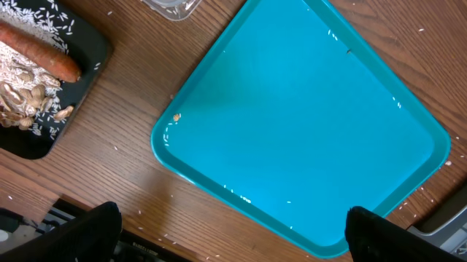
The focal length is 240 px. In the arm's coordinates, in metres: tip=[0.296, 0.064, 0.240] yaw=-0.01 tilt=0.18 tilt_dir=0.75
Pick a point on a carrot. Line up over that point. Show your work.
Carrot: pixel (51, 59)
Spot straight below the gripper: (211, 98)
Offset right in the image ≈ -0.176 m
Offset up in the image ≈ 0.052 m
Image right, in the arm's axes = (cos(yaw), sin(yaw)) = (cos(-0.01), sin(-0.01)) = (1.000, -0.010)
Image up, in the arm's axes = (-sin(yaw), cos(yaw)) = (0.010, 1.000)
Move = offset right × image right + offset up × image up = -0.176 × (1.000, -0.010) + 0.052 × (0.010, 1.000) = (-0.175, 0.054) m
Goal = tip + move = (0.296, 0.064) + (-0.175, 0.054) = (0.121, 0.118) m
Distance to move = √((-0.175)² + 0.054²) = 0.183 m
Lined up before the move (within 0.02 m)? 0.183 ≥ 0.02, so no
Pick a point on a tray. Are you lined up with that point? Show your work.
Tray: pixel (305, 137)
Spot straight below the gripper: (211, 98)
Offset right in the image ≈ 0.142 m
Offset up in the image ≈ -0.064 m
Image right, in the arm's axes = (cos(yaw), sin(yaw)) = (cos(-0.01), sin(-0.01)) = (1.000, -0.010)
Image up, in the arm's axes = (-sin(yaw), cos(yaw)) = (0.010, 1.000)
Move = offset right × image right + offset up × image up = 0.142 × (1.000, -0.010) + (-0.064) × (0.010, 1.000) = (0.141, -0.065) m
Goal = tip + move = (0.296, 0.064) + (0.141, -0.065) = (0.437, -0.001) m
Distance to move = √(0.141² + (-0.065)²) = 0.155 m
Lined up (within 0.02 m)? 0.155 ≥ 0.02, so no
